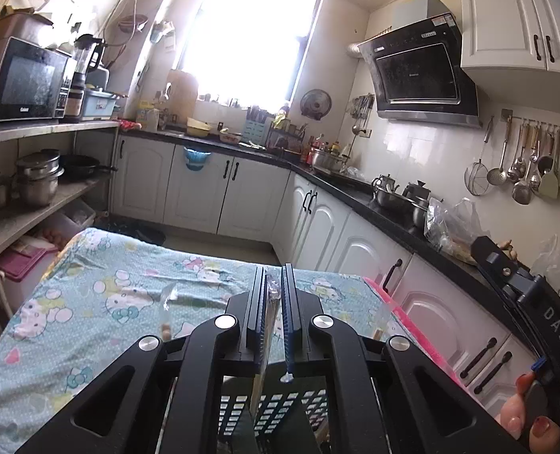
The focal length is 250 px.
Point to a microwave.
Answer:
(28,80)

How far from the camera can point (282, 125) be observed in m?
2.023

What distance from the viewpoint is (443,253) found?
536 mm

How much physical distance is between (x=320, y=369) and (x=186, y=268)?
0.468m

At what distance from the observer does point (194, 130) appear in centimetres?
171.5

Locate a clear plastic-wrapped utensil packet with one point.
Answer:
(268, 322)

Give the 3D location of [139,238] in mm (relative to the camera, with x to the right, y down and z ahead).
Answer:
(-942, 83, 1457)

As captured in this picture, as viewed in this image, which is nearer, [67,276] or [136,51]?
[67,276]

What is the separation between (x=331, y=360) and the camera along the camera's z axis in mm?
64

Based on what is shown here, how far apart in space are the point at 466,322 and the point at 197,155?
5.050 feet

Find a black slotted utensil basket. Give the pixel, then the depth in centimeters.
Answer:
[271,410], 18.0 centimeters

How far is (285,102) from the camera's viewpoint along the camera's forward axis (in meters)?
2.084

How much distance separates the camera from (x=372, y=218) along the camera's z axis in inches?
32.75

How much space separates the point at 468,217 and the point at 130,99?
2.181 meters

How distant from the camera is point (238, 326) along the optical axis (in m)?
0.078

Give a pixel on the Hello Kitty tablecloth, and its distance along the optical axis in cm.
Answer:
(112, 282), 35.8 cm

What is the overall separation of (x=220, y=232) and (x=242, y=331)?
1751 millimetres

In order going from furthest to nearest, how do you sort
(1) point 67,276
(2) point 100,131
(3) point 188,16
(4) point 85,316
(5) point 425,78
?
(3) point 188,16, (2) point 100,131, (5) point 425,78, (1) point 67,276, (4) point 85,316

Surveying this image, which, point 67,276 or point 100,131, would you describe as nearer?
point 67,276

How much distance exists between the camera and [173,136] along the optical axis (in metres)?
1.409

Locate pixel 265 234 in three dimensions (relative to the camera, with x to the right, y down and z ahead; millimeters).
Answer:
(-110, 59, 1870)
